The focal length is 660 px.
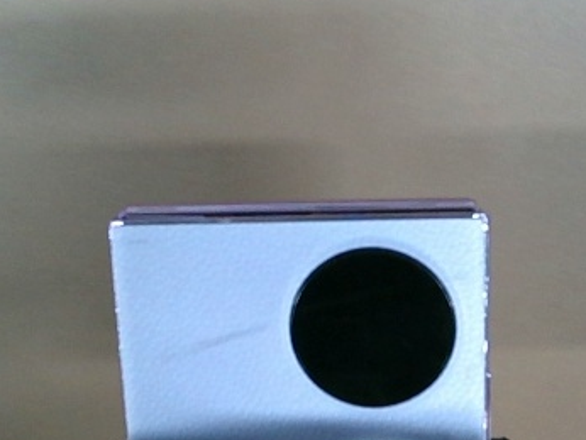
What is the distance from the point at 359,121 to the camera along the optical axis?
24.3 cm

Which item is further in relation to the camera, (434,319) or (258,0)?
(258,0)

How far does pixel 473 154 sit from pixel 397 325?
13.8cm

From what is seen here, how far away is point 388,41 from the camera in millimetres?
233

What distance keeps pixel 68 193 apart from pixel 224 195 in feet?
0.202

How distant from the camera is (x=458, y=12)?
22.6 centimetres

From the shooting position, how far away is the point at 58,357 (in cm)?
29.2

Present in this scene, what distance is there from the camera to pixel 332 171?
251mm

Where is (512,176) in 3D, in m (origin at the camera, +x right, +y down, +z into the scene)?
(0.084, -0.016, 0.243)

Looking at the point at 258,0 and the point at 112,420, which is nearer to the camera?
the point at 258,0

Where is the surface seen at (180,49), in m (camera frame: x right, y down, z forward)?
(-0.040, -0.062, 0.242)

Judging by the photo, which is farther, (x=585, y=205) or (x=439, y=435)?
(x=585, y=205)

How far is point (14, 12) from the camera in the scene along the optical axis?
24.5 cm

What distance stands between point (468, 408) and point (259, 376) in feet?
0.134

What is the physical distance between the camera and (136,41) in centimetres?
24.3

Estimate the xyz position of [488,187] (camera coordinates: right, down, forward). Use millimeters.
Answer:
(75, -13, 246)

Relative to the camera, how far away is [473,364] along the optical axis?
12.2 centimetres

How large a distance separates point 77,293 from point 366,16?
162mm

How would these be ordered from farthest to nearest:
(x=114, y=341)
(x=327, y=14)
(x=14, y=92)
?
(x=114, y=341) > (x=14, y=92) > (x=327, y=14)

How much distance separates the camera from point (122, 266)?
0.427ft

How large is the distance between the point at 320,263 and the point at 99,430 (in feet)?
0.721

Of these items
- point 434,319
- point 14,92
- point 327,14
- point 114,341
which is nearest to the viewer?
point 434,319

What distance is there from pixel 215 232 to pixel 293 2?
0.438ft
